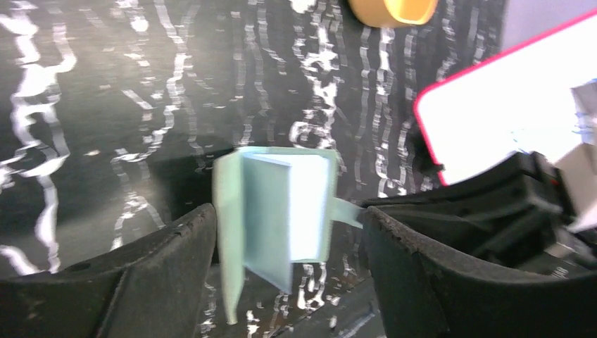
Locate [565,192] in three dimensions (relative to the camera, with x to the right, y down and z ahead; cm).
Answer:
(16.1, 1.2, 17.7)

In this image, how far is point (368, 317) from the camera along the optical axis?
1.432 feet

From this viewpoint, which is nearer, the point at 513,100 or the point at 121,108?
the point at 121,108

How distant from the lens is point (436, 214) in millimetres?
212

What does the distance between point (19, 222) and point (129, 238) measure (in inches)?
2.25

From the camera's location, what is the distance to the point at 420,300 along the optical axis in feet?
0.265

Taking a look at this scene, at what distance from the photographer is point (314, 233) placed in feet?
0.854

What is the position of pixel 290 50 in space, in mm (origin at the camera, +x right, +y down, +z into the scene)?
(-2, -103, 257)

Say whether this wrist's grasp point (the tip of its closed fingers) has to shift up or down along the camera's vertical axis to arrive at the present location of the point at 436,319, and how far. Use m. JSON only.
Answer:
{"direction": "down", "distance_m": 0.018}

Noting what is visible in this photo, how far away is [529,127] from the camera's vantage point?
1.269 feet

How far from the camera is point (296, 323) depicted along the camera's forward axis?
0.333m

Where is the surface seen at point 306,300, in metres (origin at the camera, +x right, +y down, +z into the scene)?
(0.015, 0.142, 0.336)

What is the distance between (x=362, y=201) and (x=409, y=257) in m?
0.286

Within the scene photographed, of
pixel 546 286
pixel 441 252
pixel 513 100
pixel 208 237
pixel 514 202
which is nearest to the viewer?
pixel 546 286

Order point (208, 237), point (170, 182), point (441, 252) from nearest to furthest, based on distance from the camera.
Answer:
1. point (441, 252)
2. point (208, 237)
3. point (170, 182)

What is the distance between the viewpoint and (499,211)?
18.0cm

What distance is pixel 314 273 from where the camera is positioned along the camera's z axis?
33.6 cm

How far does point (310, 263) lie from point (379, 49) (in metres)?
0.248

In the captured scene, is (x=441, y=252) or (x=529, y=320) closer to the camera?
(x=529, y=320)

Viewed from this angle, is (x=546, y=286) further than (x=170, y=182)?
No

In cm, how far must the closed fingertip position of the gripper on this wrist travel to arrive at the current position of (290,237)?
6.3

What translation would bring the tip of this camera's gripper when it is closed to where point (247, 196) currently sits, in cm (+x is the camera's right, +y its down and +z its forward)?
(-3.2, 0.1, 8.3)

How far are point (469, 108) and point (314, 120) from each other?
21.3 cm

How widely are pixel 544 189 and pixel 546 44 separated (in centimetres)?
23.1

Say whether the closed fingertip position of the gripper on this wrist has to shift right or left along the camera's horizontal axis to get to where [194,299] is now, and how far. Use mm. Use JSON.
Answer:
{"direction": "left", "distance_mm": 35}

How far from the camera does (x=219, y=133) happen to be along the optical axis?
0.749 feet

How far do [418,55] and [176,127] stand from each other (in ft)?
1.079
